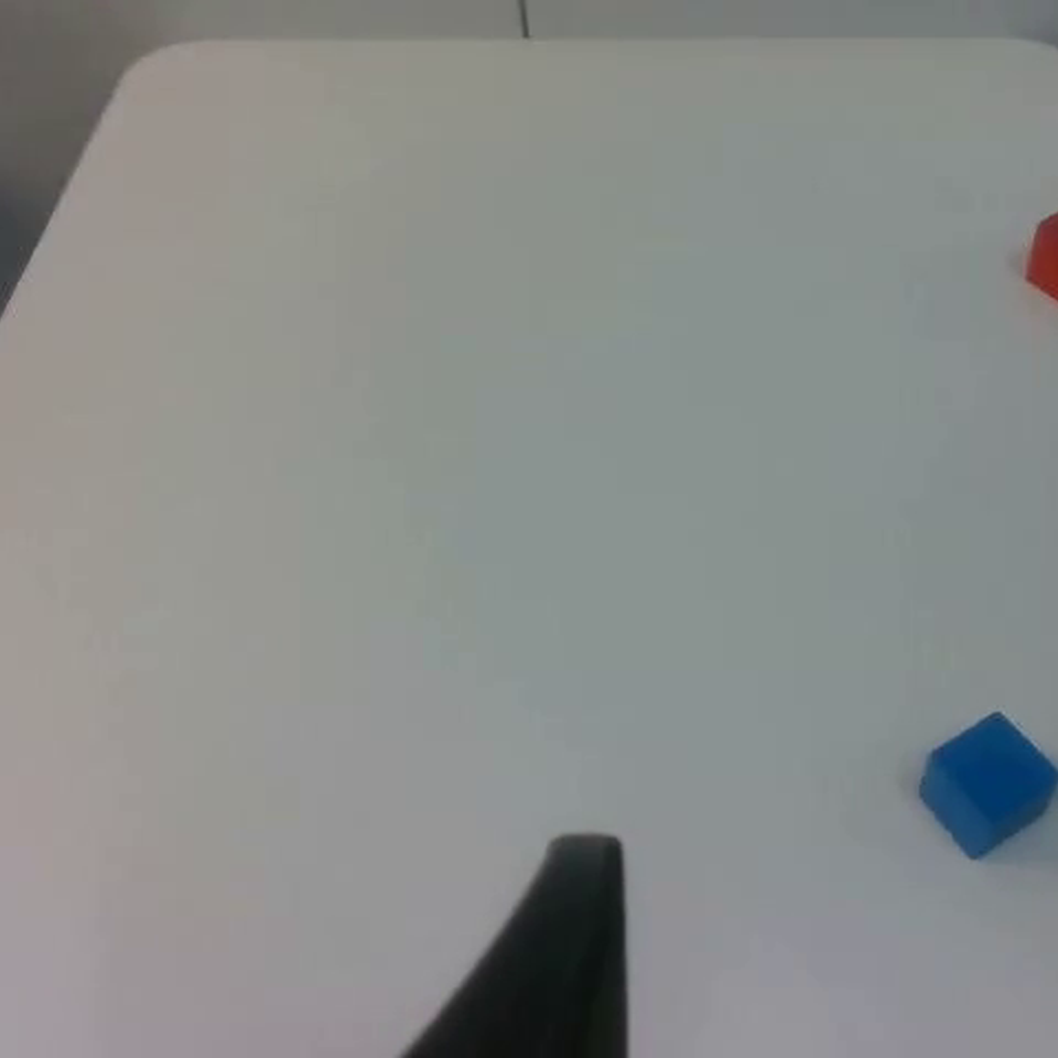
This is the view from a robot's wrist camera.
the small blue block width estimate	1.5 inches
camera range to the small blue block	16.4 inches
